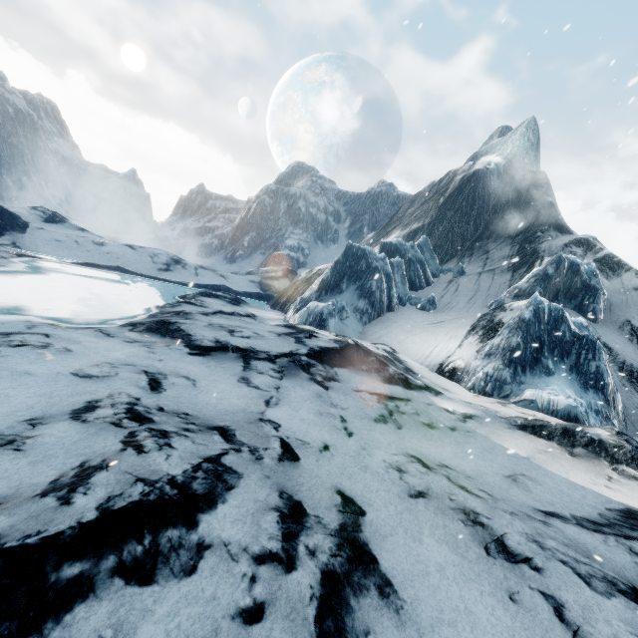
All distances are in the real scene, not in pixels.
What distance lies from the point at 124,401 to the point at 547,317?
21.0m

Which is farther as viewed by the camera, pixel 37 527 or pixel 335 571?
pixel 335 571

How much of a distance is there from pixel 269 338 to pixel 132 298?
12921 mm

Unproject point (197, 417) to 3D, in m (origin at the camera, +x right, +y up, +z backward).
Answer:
(-2.36, -1.91, -6.21)

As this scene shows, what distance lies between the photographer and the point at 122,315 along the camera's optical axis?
1540 cm

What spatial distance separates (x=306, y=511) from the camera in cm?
445

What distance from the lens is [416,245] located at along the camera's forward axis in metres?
33.7

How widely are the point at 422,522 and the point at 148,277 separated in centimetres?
3294

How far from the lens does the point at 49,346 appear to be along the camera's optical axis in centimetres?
781

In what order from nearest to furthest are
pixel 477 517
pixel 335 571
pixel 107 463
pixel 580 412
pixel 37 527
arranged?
pixel 37 527
pixel 335 571
pixel 107 463
pixel 477 517
pixel 580 412

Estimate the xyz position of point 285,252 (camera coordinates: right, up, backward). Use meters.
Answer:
(-6.04, 11.98, -57.66)

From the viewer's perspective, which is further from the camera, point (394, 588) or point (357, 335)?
point (357, 335)

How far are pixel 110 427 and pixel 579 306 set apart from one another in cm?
2904

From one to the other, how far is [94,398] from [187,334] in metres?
5.85

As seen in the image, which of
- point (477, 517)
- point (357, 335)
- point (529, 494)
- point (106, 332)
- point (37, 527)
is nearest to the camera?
point (37, 527)

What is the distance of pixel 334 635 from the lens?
3.01m

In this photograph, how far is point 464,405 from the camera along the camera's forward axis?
11750mm

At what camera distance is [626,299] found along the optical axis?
2495cm

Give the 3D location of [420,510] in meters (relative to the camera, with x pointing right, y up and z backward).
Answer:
(1.72, -3.26, -5.41)

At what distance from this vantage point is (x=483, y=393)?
15.2m

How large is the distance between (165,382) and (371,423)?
5240 millimetres

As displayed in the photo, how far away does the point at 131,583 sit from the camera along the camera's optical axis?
2826 mm

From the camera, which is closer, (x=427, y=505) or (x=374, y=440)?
(x=427, y=505)
